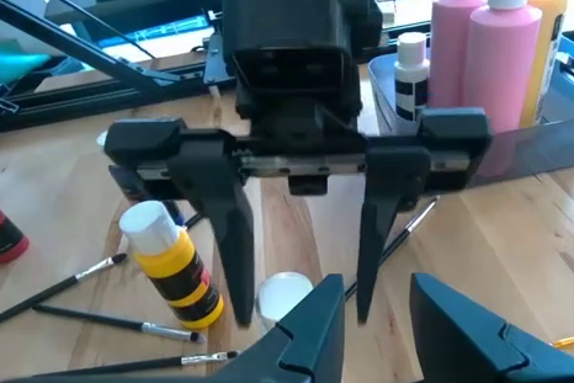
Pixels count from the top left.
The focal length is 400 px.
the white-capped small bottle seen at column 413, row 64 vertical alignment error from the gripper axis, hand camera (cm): up by 6.0
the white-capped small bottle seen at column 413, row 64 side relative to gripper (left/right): right
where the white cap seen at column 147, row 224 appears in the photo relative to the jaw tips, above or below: above
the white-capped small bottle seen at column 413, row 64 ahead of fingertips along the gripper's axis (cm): 26.9
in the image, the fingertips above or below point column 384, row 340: above
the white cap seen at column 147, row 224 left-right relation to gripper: left
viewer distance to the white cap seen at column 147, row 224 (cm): 22.5
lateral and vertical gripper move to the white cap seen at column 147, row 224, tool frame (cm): left by 12.3 and down by 2.6
